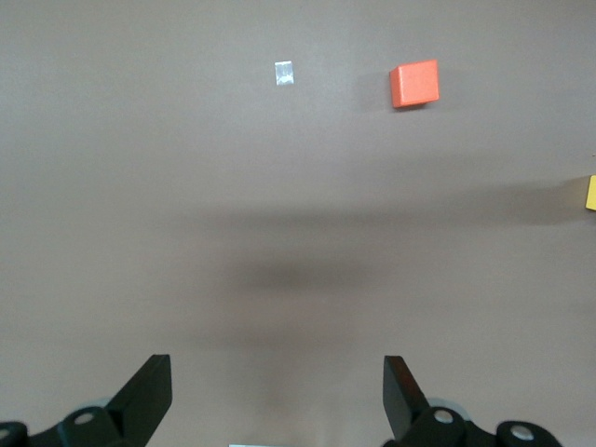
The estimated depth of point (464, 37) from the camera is 49 cm.
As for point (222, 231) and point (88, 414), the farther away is point (222, 231).
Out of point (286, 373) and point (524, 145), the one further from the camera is point (286, 373).
